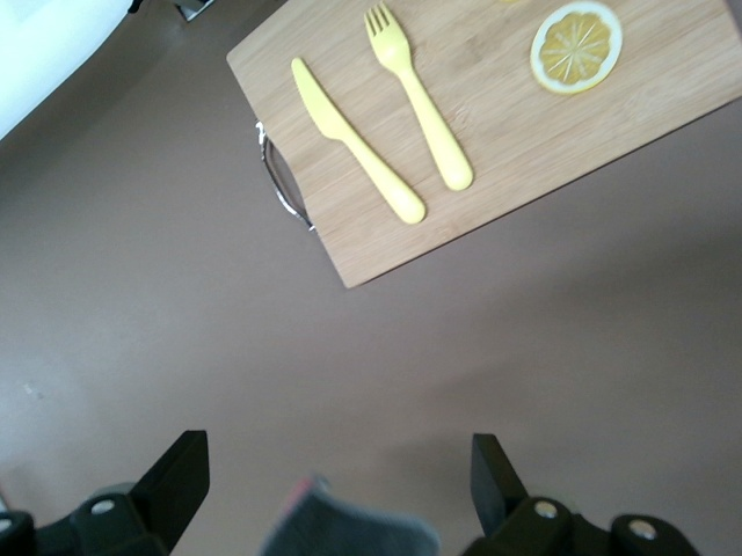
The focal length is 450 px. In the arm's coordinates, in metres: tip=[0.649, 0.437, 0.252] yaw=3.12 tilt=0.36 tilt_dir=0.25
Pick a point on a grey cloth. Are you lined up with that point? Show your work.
Grey cloth: pixel (322, 526)
Going straight down, the gripper lands at: (455, 291)
Error right in the picture ≈ -0.047 m
Error up in the picture ≈ -0.107 m
Picture right, in the arm's axes = (cos(yaw), sin(yaw)) = (cos(3.12), sin(3.12)) = (-1.000, 0.022)
Picture up, in the arm's axes = (-sin(yaw), cos(yaw)) = (-0.022, -1.000)
Move = error right * picture right + error up * picture up = -0.047 * (-1.000, 0.022) + (-0.107) * (-0.022, -1.000) = (0.049, 0.106) m
New position = tip + move = (0.649, 0.437) + (0.049, 0.106) = (0.698, 0.543) m
Distance to move = sqrt(0.049^2 + 0.106^2) = 0.117 m
Lined up (within 0.02 m)? 0.117 >= 0.02, so no
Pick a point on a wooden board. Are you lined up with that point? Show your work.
Wooden board: pixel (529, 139)
Going straight down, the gripper lands at: (455, 291)
Error right in the picture ≈ 0.054 m
Error up in the picture ≈ 0.125 m
Picture right, in the arm's axes = (cos(yaw), sin(yaw)) = (cos(3.12), sin(3.12)) = (-1.000, 0.022)
Picture up, in the arm's axes = (-sin(yaw), cos(yaw)) = (-0.022, -1.000)
Move = error right * picture right + error up * picture up = 0.054 * (-1.000, 0.022) + 0.125 * (-0.022, -1.000) = (-0.057, -0.124) m
New position = tip + move = (0.649, 0.437) + (-0.057, -0.124) = (0.592, 0.313) m
Distance to move = sqrt((-0.057)^2 + (-0.124)^2) = 0.136 m
Lined up (within 0.02 m)? 0.136 >= 0.02, so no
